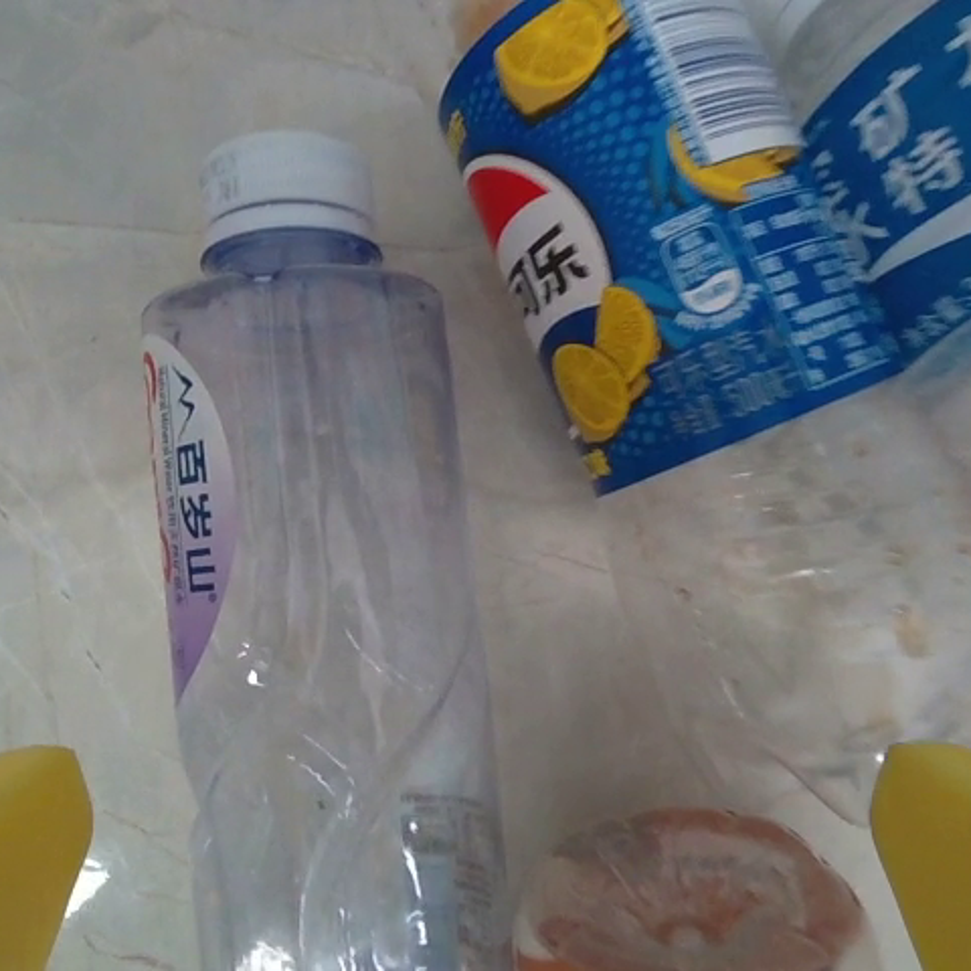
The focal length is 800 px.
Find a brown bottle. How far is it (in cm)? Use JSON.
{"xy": [694, 899], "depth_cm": 13.1}
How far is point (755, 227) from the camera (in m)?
0.118
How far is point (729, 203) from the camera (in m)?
0.118
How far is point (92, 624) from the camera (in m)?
0.173
